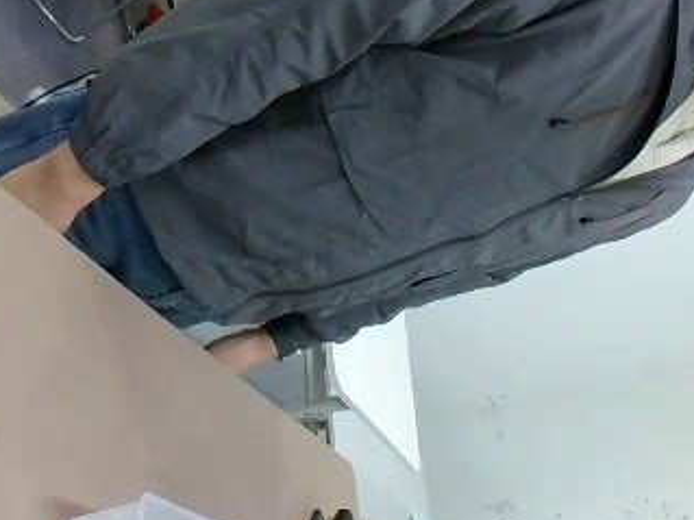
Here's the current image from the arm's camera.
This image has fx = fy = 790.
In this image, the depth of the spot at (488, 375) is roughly three hundred sixty-four centimetres.
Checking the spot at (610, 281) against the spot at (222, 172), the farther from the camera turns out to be the spot at (610, 281).
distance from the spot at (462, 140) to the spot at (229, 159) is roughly twenty-one centimetres
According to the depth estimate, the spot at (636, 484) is three hundred twenty-five centimetres from the camera.
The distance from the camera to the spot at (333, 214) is seventy-five centimetres.
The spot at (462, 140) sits seventy centimetres from the camera.
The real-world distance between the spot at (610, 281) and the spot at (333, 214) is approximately two hundred sixty-two centimetres.
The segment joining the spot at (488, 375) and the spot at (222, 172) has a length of three hundred seven centimetres.
